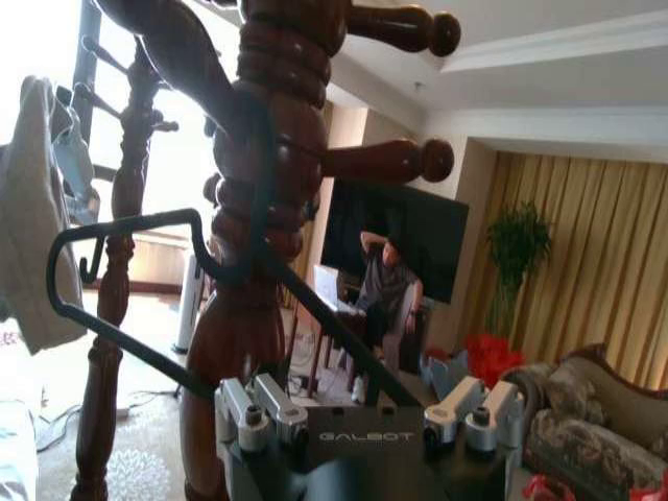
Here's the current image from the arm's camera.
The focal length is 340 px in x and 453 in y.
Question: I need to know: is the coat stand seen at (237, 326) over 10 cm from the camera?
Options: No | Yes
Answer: Yes

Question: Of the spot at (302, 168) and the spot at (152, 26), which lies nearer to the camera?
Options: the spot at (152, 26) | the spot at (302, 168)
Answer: the spot at (152, 26)

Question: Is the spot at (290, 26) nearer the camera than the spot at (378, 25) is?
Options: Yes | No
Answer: Yes

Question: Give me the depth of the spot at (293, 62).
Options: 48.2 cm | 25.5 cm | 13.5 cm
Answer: 25.5 cm

